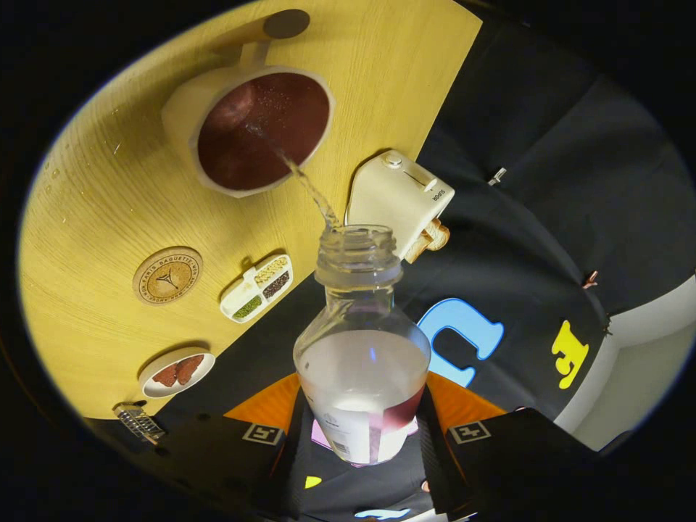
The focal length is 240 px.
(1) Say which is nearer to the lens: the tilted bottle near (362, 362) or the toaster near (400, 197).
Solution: The tilted bottle
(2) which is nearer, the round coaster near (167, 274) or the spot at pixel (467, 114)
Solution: The round coaster near (167, 274)
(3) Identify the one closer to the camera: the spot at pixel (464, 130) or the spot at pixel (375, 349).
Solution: The spot at pixel (375, 349)
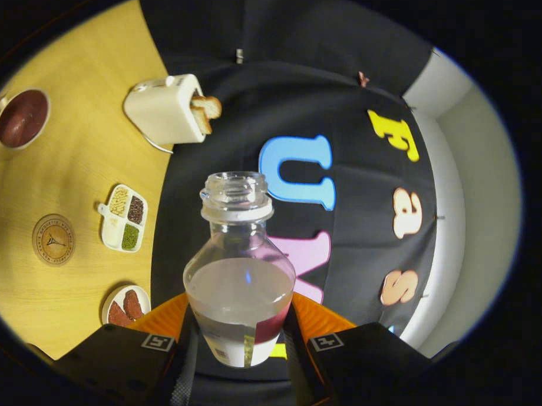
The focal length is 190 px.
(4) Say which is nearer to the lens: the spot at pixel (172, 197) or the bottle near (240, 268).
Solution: The bottle near (240, 268)
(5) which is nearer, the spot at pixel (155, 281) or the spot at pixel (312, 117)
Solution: The spot at pixel (155, 281)
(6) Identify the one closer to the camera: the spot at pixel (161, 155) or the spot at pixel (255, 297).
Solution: The spot at pixel (255, 297)
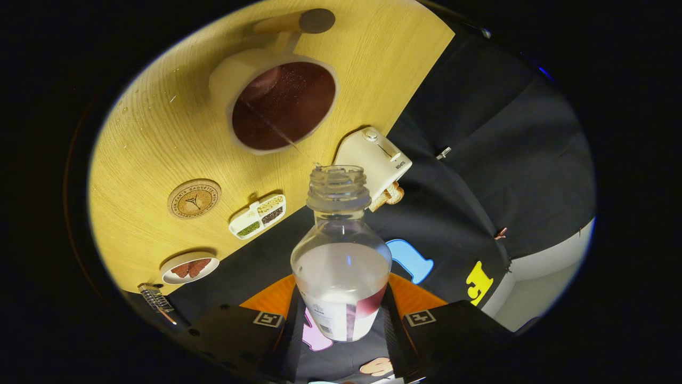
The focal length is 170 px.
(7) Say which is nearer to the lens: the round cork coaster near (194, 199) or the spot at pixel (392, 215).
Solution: The round cork coaster near (194, 199)
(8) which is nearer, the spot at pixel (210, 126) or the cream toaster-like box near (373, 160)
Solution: The spot at pixel (210, 126)
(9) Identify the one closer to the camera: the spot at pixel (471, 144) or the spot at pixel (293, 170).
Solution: The spot at pixel (293, 170)
